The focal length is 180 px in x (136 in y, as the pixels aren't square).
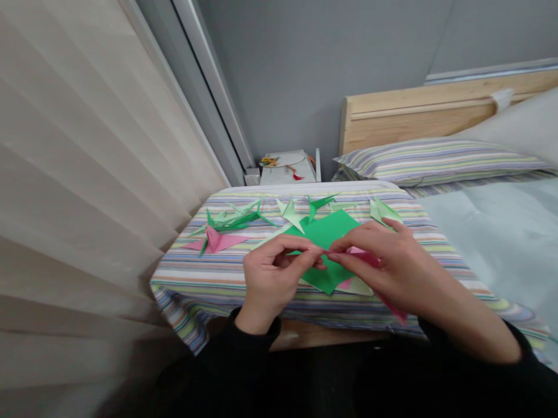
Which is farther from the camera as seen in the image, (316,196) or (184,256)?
(316,196)

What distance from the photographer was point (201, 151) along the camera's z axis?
1.940ft

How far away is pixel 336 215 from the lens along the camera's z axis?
0.36 m

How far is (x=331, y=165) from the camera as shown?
4.115 feet

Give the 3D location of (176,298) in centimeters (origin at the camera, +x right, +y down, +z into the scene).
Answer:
(-18.6, 21.7, 34.2)

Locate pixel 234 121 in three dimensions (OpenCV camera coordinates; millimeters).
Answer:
(-182, -477, 774)

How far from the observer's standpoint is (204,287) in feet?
0.96

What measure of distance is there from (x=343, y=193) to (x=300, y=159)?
58.8cm

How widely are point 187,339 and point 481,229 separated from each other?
64.7 centimetres

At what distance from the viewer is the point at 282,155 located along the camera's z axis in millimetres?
1045

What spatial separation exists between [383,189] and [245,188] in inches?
14.26

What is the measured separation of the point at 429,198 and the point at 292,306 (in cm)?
61.1

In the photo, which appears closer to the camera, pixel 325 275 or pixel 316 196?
pixel 325 275

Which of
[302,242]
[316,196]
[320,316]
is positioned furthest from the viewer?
[316,196]

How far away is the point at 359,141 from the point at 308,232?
0.93m

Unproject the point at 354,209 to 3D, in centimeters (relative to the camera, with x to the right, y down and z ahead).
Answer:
(16.6, 0.2, 39.4)

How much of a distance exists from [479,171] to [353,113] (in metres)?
0.63

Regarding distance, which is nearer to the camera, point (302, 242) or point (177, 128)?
point (302, 242)

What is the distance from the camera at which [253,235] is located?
35.7 cm

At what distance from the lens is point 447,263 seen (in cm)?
24.8

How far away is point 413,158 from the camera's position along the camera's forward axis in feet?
2.22

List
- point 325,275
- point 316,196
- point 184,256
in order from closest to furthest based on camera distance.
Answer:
point 325,275, point 184,256, point 316,196

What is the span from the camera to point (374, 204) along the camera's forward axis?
1.255 ft
